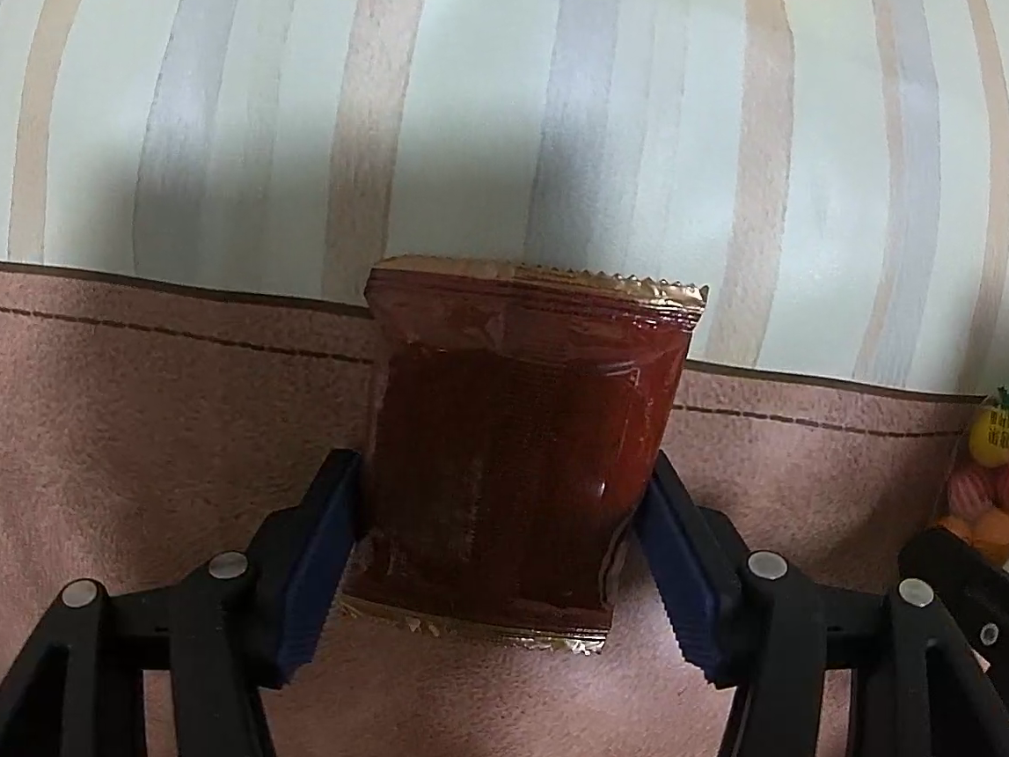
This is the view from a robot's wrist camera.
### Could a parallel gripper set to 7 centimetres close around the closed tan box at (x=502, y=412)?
No closed tan box in this image

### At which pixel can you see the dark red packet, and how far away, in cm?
(x=522, y=448), 9 centimetres

